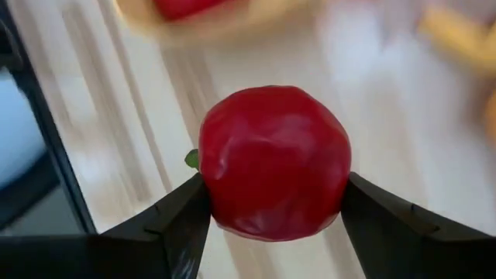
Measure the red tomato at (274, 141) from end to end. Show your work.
Real size ≈ 5.8 cm
Edges: (274, 86), (274, 241)
Size in pixels = 241 − 86 = 155 px
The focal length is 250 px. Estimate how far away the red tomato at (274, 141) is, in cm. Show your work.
Depth = focal length × real size ÷ size in pixels = 250 × 5.8 ÷ 155 = 9.4 cm
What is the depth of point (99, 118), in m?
0.251
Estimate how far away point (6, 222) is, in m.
0.291
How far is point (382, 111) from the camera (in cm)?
19.6
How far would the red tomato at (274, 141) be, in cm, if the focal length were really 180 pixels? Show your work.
Depth = focal length × real size ÷ size in pixels = 180 × 5.8 ÷ 155 = 6.7 cm
